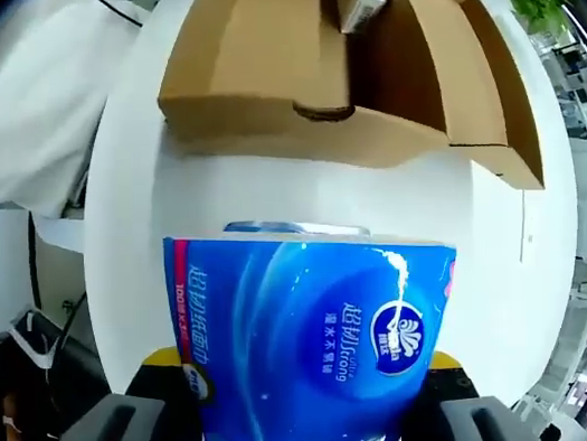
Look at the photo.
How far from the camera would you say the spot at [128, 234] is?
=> 16.6cm
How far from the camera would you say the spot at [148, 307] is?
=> 16.7cm
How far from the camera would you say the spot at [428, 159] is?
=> 21.2cm
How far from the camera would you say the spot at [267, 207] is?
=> 18.4cm
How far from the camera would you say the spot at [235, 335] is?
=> 5.7cm
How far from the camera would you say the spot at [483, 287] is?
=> 22.7cm
